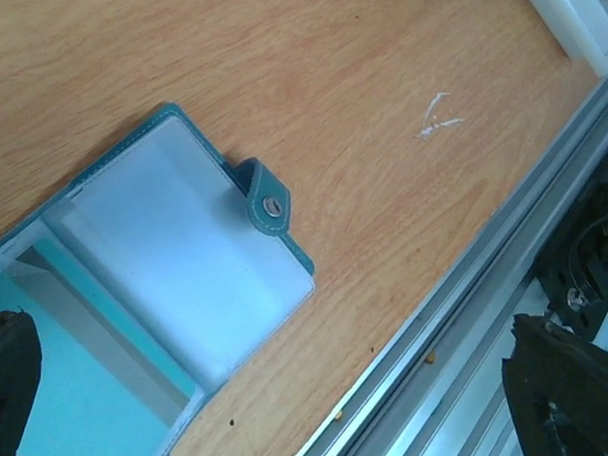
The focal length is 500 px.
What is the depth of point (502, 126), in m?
0.354
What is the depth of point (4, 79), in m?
0.189
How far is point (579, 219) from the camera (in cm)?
36.3
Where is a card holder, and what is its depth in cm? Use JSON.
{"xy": [157, 271], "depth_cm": 19.3}
